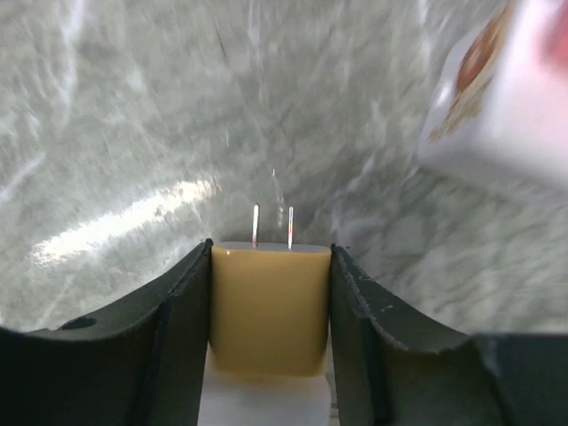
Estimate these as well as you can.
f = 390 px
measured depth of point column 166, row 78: 16 centimetres
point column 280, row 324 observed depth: 13 centimetres
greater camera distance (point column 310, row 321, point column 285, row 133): point column 285, row 133
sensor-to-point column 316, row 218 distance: 17 centimetres
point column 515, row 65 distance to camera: 12 centimetres
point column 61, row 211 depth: 16 centimetres
